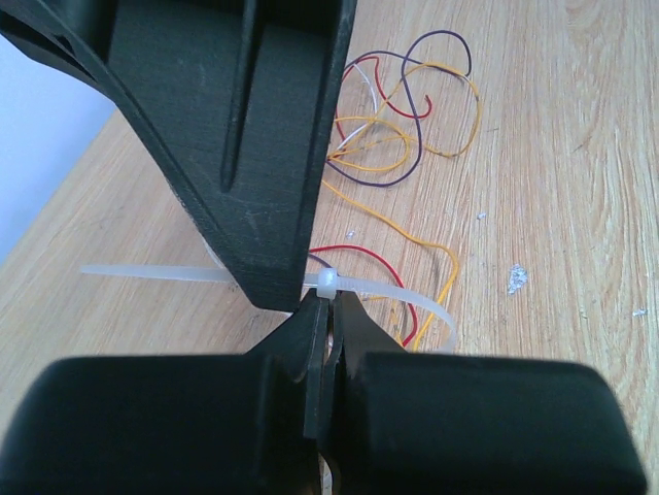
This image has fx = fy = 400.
Measured in 3D, the distance from the spot at pixel (151, 235) to the spot at pixel (479, 315) is 11.5 in.
Of the spot at pixel (434, 296) and the spot at pixel (524, 120), nearest the camera position is the spot at pixel (434, 296).
Comparing the spot at pixel (613, 254) with the spot at pixel (151, 235), the nearer to the camera is the spot at pixel (613, 254).
The distance from the camera to the spot at pixel (101, 243) comes out to 15.5 in.
In the depth comparison of the spot at pixel (479, 315) and the spot at pixel (425, 29), the closer one is the spot at pixel (479, 315).
The distance separating the spot at pixel (524, 120) and the spot at pixel (434, 296) is roughly 5.6 in.
The spot at pixel (425, 29) and the spot at pixel (613, 254) sit about 11.1 in from each other.
